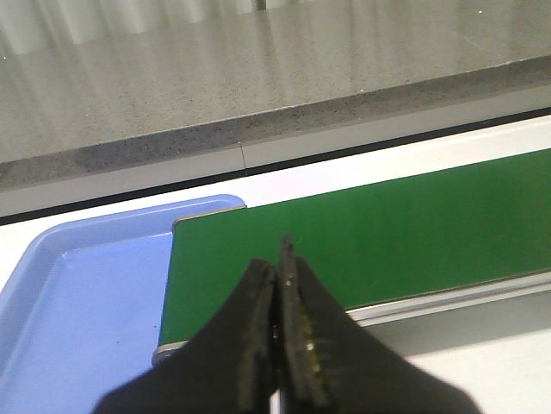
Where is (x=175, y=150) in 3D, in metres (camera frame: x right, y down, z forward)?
(-0.139, -0.051, 0.583)

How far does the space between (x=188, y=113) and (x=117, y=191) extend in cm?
15.3

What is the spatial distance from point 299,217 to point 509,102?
401 mm

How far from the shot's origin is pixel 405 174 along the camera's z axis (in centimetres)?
56.4

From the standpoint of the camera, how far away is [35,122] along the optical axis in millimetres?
663

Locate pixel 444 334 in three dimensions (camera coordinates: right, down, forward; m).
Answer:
(0.144, 0.125, 0.364)

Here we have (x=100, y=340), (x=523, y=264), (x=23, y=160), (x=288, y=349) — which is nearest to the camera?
(x=288, y=349)

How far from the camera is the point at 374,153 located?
24.51 inches

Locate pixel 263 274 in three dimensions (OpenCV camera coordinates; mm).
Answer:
(-3, 21, 102)

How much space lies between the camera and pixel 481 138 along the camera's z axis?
2.001ft

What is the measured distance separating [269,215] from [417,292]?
6.42 inches

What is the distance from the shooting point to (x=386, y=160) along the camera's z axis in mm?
600

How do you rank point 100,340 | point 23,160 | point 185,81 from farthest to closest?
point 185,81
point 23,160
point 100,340

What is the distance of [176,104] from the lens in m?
0.641

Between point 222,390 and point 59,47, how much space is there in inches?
48.41

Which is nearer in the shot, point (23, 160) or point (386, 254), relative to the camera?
point (386, 254)

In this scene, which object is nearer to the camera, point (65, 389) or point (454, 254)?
point (454, 254)

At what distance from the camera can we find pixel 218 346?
72 millimetres

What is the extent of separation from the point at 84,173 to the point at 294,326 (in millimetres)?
574

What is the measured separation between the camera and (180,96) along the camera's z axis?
2.201 ft

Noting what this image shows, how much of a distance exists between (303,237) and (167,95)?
0.406 meters

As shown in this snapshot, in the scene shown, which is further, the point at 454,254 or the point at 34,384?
the point at 34,384

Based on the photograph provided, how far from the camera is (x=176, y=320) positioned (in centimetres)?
33.5
